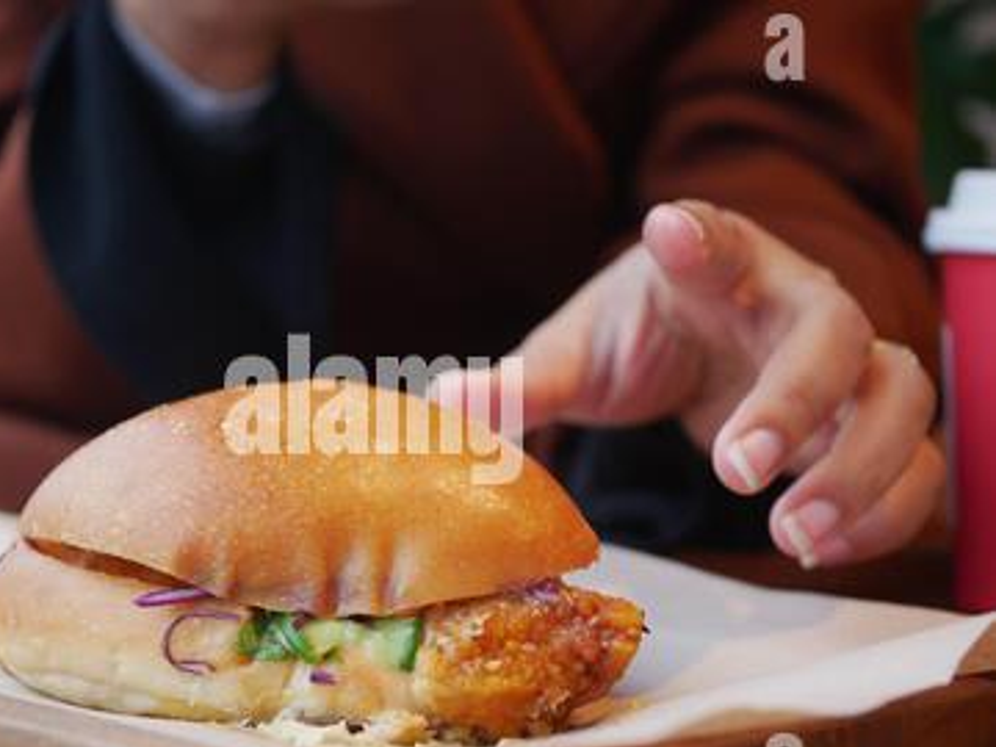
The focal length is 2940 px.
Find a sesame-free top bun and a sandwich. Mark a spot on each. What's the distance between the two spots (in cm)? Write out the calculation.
Sesame-free top bun: pixel (314, 504), depth ≈ 59.9 cm
Sandwich: pixel (305, 571), depth ≈ 59.3 cm
Gap across the image ≈ 1.3 cm
Depth gap = 59.9 − 59.3 = 0.6 cm
Total distance = √(gap across the image² + depth gap²) = √(1.3² + 0.6²) = 1.4 cm
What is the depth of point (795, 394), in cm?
65.1
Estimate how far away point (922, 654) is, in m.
0.591
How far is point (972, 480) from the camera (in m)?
0.731
